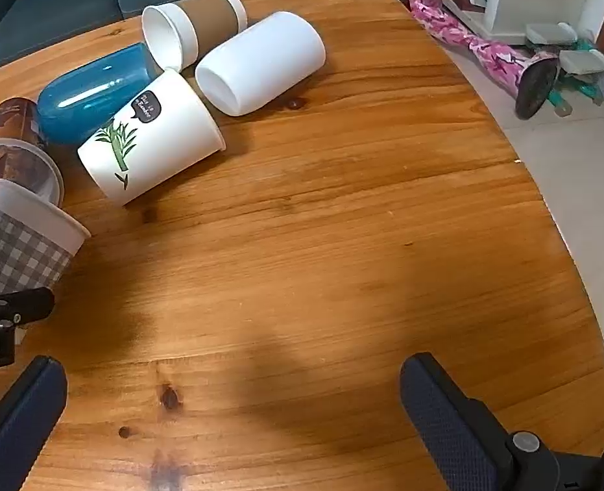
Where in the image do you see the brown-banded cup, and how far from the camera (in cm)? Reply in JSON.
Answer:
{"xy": [193, 27], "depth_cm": 29.4}

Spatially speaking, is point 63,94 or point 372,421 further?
point 63,94

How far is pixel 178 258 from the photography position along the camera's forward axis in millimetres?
243

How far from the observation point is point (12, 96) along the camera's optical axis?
1.139ft

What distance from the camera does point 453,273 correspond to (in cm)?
23.4

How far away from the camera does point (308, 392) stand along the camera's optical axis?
20.3 centimetres

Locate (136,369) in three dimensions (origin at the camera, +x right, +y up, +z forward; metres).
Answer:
(-0.093, -0.072, 0.208)

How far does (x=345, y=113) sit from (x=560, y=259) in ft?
0.633

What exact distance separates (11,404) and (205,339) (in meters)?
0.148

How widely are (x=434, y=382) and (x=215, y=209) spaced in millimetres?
197

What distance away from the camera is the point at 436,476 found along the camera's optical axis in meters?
0.178

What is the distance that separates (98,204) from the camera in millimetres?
265

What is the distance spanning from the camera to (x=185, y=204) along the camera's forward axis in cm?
26.2

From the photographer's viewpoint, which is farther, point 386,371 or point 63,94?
point 63,94

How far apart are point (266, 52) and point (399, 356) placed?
0.223 metres

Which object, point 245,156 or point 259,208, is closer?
point 259,208

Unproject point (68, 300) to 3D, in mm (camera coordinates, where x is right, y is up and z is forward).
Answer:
(-151, -37, 229)

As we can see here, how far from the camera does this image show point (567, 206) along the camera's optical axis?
1006 mm

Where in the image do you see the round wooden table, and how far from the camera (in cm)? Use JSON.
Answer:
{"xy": [294, 238], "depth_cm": 24.8}

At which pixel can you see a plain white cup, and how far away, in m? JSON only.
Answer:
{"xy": [261, 63], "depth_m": 0.268}
